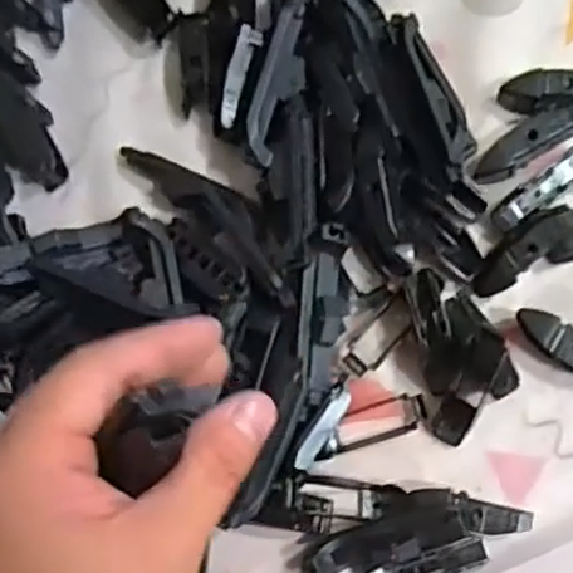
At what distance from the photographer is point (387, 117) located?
360mm

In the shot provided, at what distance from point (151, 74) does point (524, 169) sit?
18.4 cm

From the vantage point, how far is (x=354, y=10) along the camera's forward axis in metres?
0.367

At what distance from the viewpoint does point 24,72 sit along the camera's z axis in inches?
15.76

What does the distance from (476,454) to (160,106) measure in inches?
8.83

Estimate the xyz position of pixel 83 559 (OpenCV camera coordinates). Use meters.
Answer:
(-0.050, 0.068, 0.185)

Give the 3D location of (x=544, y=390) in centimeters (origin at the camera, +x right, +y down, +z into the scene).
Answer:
(11.6, 4.6, 32.9)

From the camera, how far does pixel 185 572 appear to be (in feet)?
0.645

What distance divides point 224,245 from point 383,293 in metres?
0.073

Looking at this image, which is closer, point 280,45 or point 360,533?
point 360,533

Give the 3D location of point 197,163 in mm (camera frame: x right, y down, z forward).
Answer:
(-40, -54, 384)

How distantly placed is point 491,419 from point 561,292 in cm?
6.6

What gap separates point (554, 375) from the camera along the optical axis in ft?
1.093

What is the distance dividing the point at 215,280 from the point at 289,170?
0.056 metres

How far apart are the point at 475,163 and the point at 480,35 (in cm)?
6.7

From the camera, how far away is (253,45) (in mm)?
378

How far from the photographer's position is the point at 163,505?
19.6 centimetres

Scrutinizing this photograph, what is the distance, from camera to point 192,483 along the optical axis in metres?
0.201

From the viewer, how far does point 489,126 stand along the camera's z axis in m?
0.366
